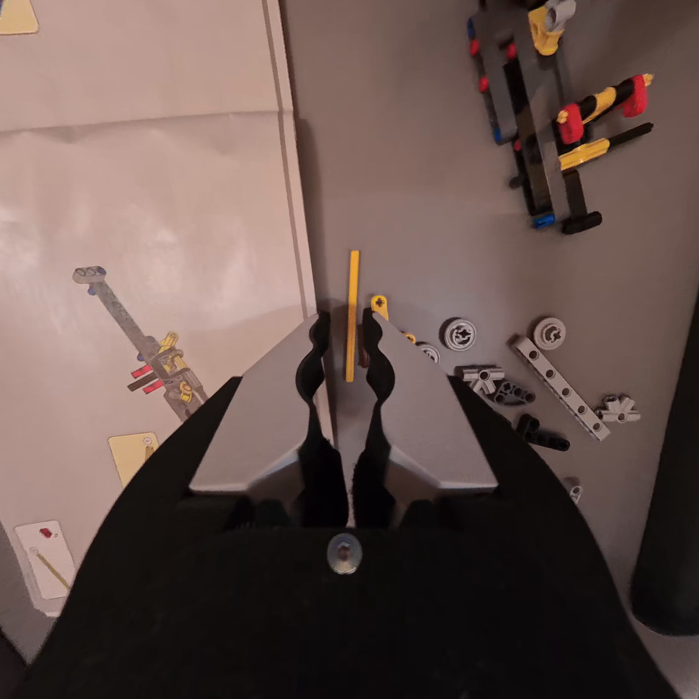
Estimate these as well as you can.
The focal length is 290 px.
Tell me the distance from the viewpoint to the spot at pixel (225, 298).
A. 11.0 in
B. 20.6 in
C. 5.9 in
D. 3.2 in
C. 5.9 in
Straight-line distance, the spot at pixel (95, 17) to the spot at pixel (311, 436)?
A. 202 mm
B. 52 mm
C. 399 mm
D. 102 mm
A. 202 mm
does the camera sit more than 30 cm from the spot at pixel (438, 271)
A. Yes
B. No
B. No
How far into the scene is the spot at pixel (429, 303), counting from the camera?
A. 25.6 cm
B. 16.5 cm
B. 16.5 cm
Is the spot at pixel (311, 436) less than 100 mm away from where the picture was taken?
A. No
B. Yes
B. Yes
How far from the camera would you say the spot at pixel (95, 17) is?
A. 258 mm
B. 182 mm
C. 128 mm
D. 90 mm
C. 128 mm
